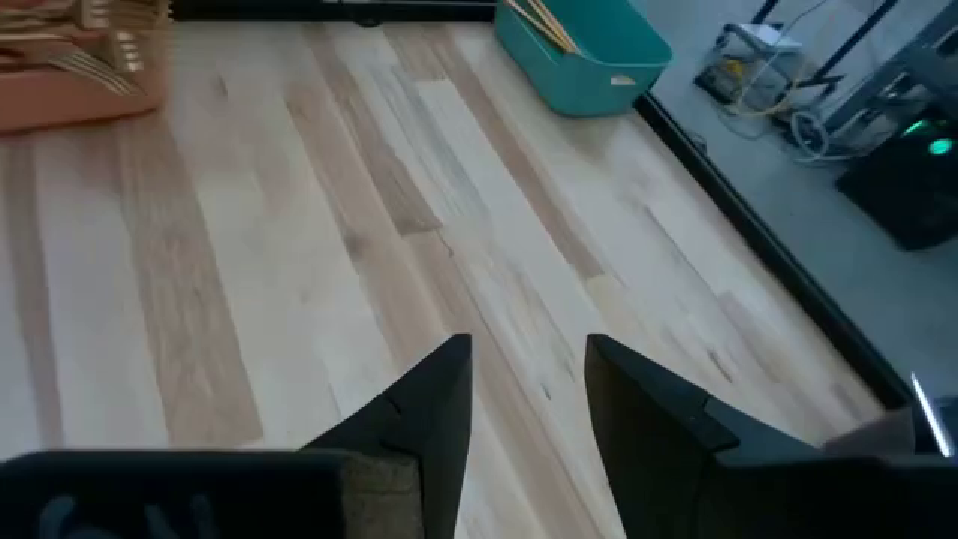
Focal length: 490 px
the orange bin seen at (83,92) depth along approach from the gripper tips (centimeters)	26.2
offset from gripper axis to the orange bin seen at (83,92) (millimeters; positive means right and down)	[-295, -54]
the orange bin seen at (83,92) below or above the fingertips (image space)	above
